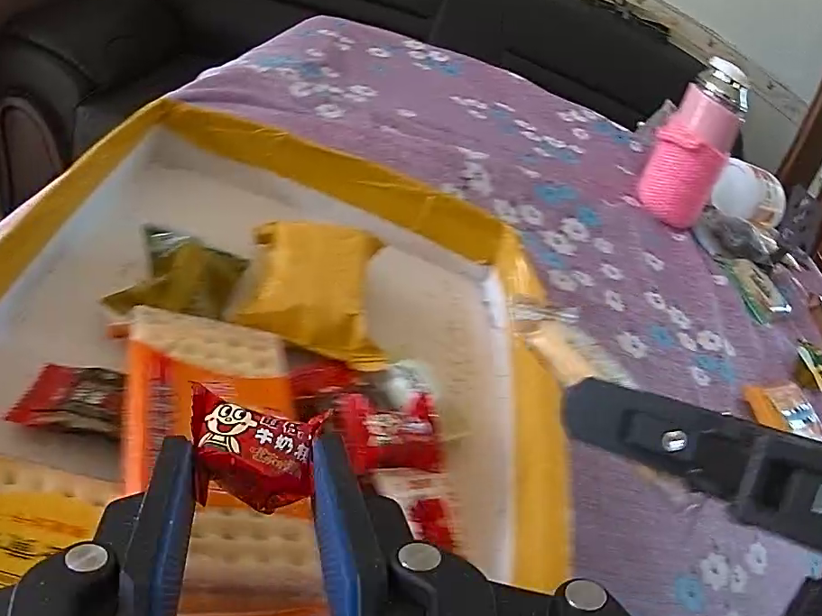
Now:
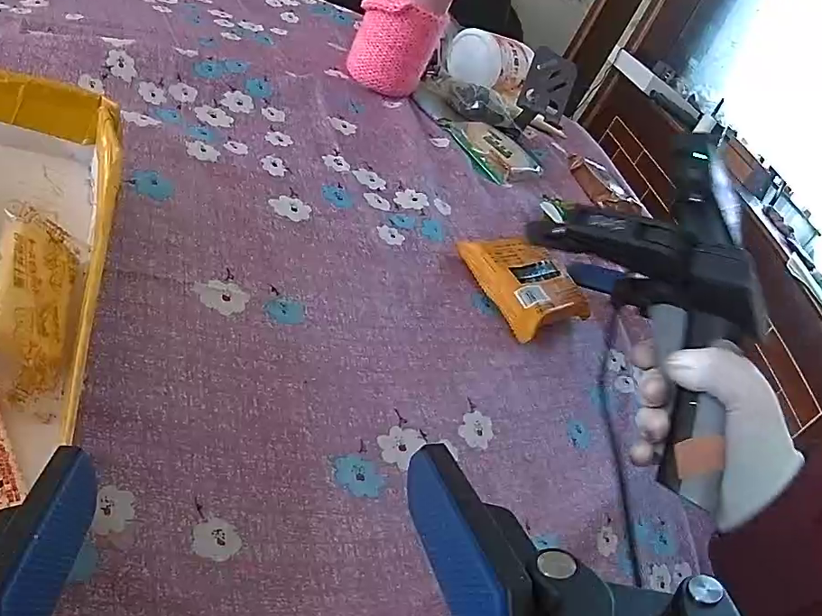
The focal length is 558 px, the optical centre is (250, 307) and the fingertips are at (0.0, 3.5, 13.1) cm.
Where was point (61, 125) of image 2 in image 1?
[461, 242]
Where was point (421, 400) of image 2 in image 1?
[727, 531]
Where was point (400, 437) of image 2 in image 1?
[713, 562]
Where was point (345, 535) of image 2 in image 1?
out of view
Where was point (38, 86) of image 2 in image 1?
[447, 200]
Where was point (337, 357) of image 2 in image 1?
[676, 490]
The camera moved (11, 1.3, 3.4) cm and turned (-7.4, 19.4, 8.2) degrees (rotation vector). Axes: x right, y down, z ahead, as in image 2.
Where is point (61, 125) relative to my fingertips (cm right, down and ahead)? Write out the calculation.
In image 1: (461, 242)
Lens distortion: too large to triangulate
Estimated depth ≈ 28.6 cm
Right of the camera ≈ -10.5 cm
Down from the camera ≈ -10.1 cm
From the fingertips = (right, down, depth) - fingertips = (-10.5, -10.1, 28.6) - (0.0, 3.5, 13.1) = (-10.5, -13.6, 15.5) cm
Would the fingertips close on that exact spot? no
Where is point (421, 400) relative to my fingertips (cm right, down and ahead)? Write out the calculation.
In image 1: (727, 531)
Lens distortion: too large to triangulate
Estimated depth ≈ 26.9 cm
Right of the camera ≈ 8.6 cm
Down from the camera ≈ 4.7 cm
From the fingertips = (right, down, depth) - fingertips = (8.6, 4.7, 26.9) - (0.0, 3.5, 13.1) = (8.6, 1.2, 13.8) cm
Would the fingertips close on that exact spot? no
